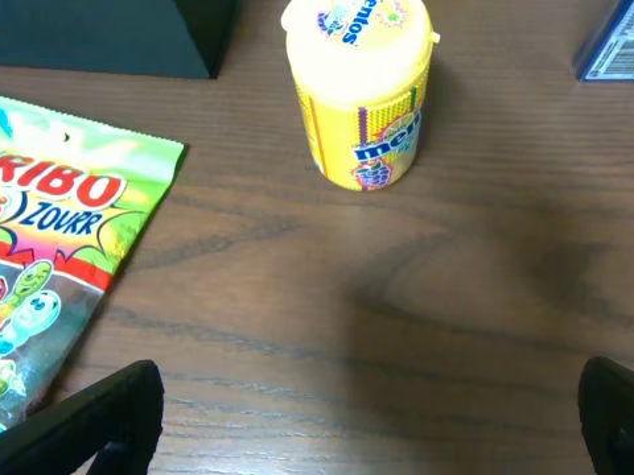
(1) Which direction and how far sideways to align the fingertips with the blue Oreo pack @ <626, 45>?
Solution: right: 0.139 m
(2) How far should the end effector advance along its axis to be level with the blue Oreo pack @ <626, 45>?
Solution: 0.177 m
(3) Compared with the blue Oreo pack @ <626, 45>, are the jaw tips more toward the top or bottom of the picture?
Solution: bottom
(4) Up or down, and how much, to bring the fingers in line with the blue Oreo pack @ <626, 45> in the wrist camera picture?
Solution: up: 0.070 m
